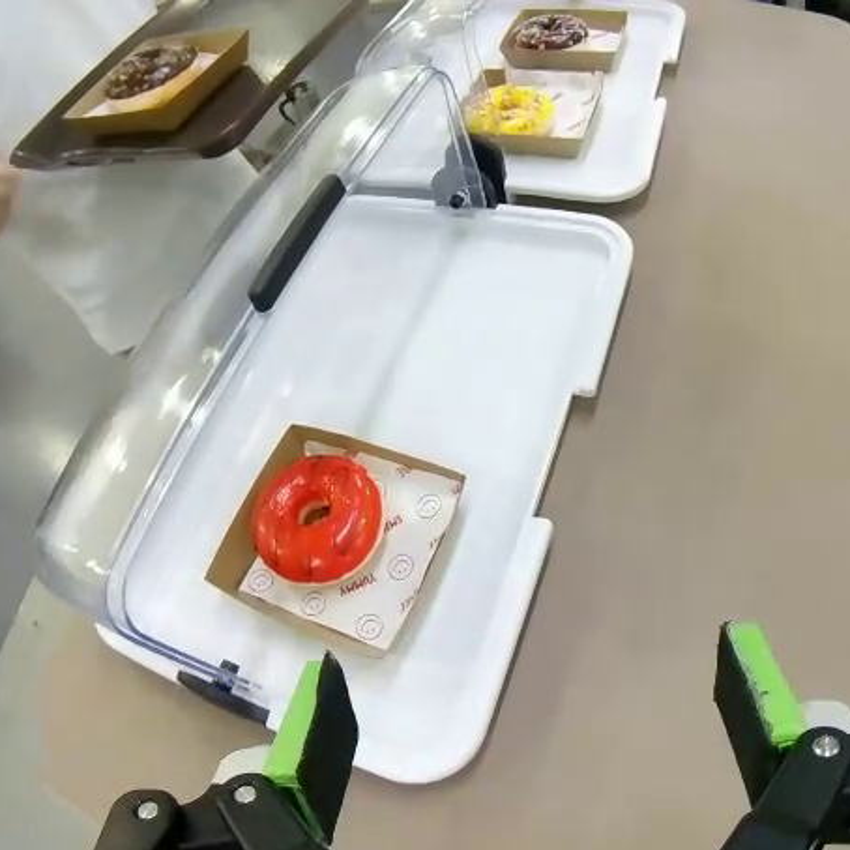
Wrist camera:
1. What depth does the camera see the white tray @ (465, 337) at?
~52.4 centimetres
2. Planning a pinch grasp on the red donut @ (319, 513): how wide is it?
~8.2 centimetres
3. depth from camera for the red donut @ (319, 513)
~42.0 centimetres
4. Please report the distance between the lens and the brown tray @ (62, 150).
~38.8 centimetres
